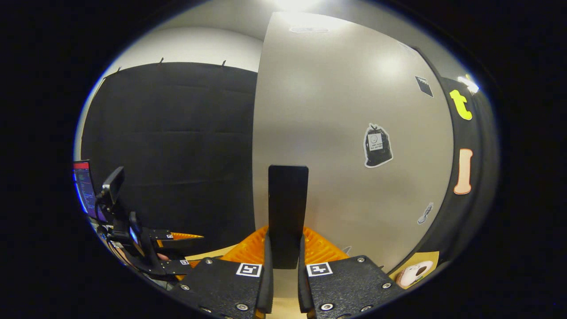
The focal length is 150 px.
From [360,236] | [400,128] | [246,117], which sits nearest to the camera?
[400,128]

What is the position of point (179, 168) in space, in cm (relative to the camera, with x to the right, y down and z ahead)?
(-47.0, 3.0, 50.8)

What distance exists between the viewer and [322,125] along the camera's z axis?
152mm

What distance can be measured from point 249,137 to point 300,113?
59.7 centimetres

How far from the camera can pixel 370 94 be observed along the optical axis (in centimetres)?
13.0

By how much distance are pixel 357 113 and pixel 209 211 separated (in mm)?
747

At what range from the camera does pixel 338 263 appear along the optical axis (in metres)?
0.060

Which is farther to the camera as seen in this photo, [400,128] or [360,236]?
[360,236]

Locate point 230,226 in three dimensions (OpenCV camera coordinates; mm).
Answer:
(-302, 408, 681)

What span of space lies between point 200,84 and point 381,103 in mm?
728

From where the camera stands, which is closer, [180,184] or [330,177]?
[330,177]

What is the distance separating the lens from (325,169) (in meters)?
0.154

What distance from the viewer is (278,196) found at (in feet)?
0.366

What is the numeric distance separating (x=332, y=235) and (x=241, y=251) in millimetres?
122

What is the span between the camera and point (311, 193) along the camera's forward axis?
0.160 m

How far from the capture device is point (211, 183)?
615mm

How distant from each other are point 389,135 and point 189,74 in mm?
803

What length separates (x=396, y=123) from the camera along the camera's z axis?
0.382ft

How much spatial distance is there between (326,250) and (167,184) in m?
0.682

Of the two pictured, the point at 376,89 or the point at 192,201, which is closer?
the point at 376,89

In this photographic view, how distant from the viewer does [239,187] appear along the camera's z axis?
2.341ft

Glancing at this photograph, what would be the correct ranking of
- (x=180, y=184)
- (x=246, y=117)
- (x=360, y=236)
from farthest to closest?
(x=246, y=117)
(x=180, y=184)
(x=360, y=236)

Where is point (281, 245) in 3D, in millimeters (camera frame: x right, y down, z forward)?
(-2, 89, 114)
